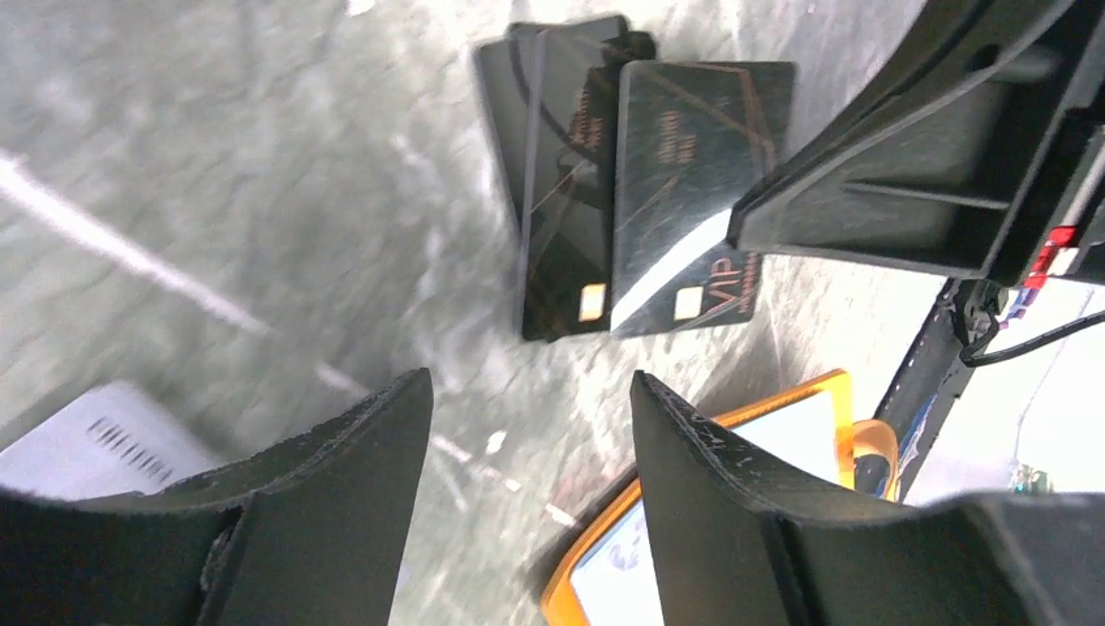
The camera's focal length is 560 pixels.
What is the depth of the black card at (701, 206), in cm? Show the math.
Real size ≈ 8.5 cm
Opposite edges: (695, 326), (709, 63)
Apparent size = √((709 - 695)² + (326 - 63)²) = 263 px
Distance = focal length × real size / apparent size = 560 × 8.5 / 263 = 18.1 cm
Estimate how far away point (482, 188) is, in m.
0.15
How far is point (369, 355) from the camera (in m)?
0.14
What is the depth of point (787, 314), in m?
0.26
